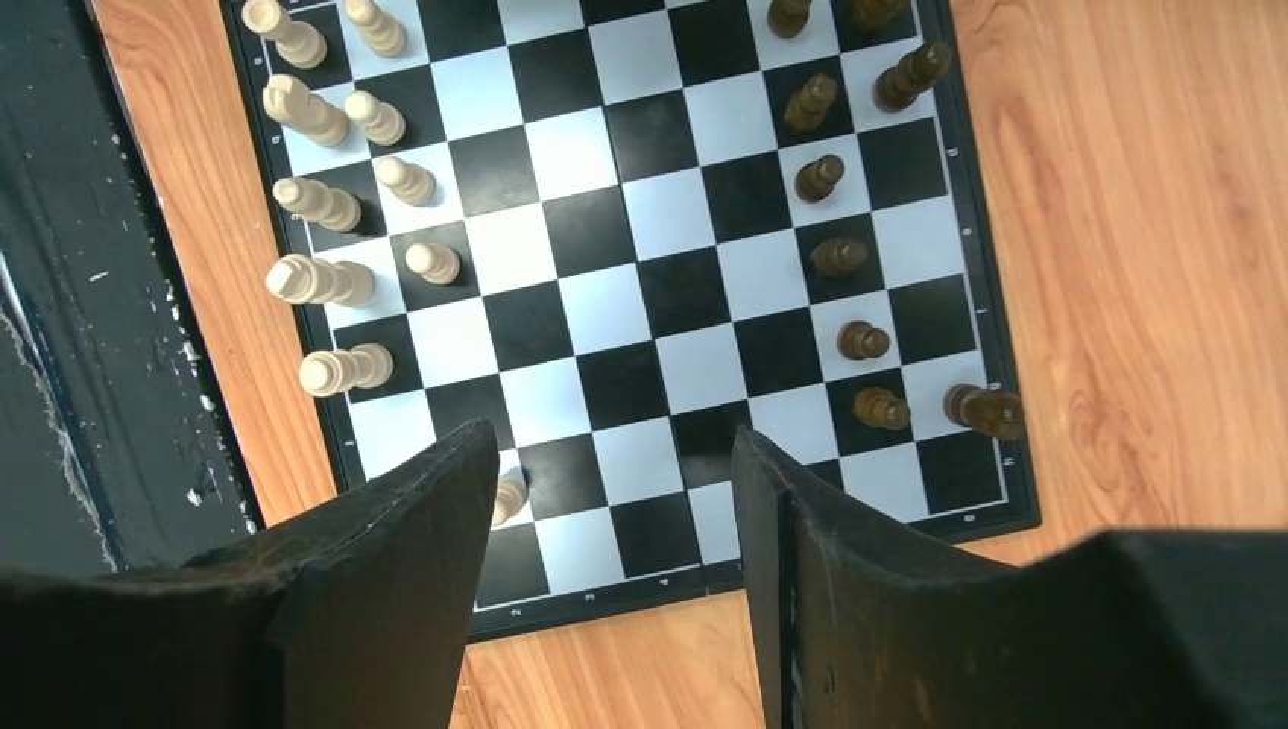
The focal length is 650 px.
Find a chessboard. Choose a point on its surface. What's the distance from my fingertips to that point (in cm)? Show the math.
Where the fingertips would meet: at (611, 440), depth ≈ 14.9 cm
Chessboard: at (590, 228), depth ≈ 26.0 cm
Ahead = object depth - fingertip depth = 26.0 - 14.9 = 11.1 cm
Right of the fingertips ≈ -1.3 cm
Down from the fingertips ≈ -7.1 cm
Straight-line distance = √(ahead² + right² + down²) = √(11.1² + (-1.3)² + (-7.1)²) = 13.2 cm
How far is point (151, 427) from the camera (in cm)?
28.6
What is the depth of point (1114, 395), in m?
0.278
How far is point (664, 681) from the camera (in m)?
0.289
